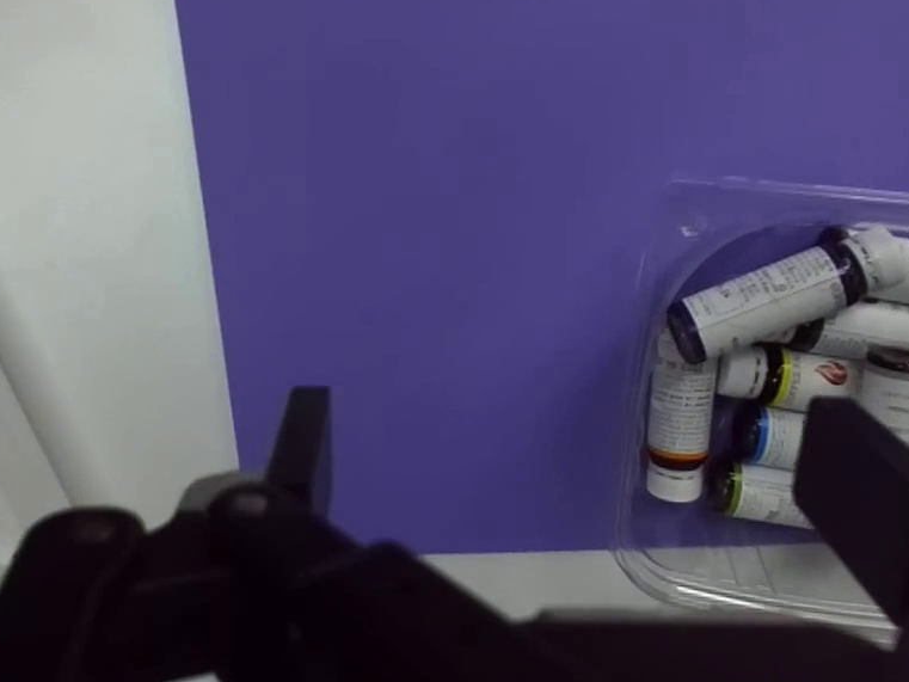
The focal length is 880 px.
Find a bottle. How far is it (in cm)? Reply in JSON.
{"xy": [797, 290], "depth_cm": 29.9}
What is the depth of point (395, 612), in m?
0.09
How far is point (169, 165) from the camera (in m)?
0.36
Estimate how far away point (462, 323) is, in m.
0.36
